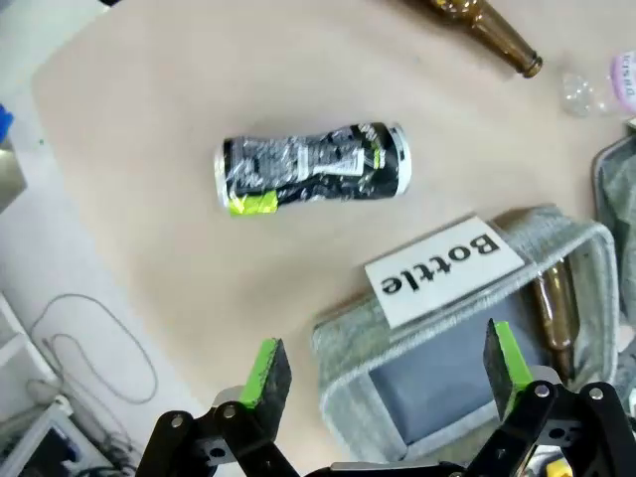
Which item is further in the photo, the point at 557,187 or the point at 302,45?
the point at 557,187

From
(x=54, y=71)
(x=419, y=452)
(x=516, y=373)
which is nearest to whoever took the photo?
(x=516, y=373)

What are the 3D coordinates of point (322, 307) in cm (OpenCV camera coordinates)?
(0.4, 5.0, 28.2)

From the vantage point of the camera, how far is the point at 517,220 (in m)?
0.270

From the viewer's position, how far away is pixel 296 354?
29.6 cm

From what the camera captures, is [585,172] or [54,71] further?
[585,172]

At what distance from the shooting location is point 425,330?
8.63 inches

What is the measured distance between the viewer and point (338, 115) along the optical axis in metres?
0.232

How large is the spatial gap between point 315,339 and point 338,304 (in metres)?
0.033

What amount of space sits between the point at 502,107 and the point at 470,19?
0.073m

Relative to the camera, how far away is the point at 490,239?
0.250 meters

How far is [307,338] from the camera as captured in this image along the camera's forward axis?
0.957 feet

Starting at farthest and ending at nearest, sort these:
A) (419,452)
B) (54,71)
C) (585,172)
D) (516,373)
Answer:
(419,452) > (585,172) > (54,71) > (516,373)

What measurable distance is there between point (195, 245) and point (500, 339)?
0.213m

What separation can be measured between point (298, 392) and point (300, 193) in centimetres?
18.8

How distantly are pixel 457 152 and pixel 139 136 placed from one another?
22.9cm

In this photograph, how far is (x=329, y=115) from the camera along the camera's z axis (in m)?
0.231

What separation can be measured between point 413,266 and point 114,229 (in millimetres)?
227

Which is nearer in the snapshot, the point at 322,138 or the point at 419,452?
the point at 322,138

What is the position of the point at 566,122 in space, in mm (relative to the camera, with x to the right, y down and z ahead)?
(209, -102, 240)

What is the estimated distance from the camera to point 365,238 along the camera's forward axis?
26.6cm

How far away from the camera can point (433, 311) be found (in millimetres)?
227

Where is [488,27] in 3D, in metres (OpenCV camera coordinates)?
(0.116, -0.147, 0.194)
